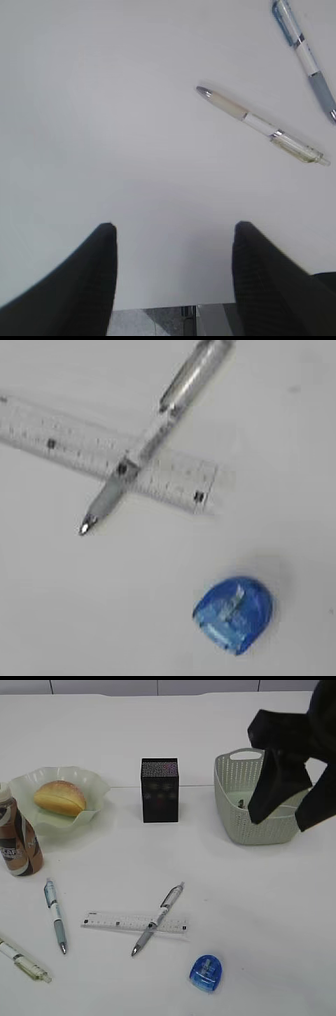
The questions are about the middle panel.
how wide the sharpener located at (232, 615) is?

Around 42 millimetres across.

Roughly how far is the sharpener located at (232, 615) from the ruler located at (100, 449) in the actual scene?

About 125 millimetres.

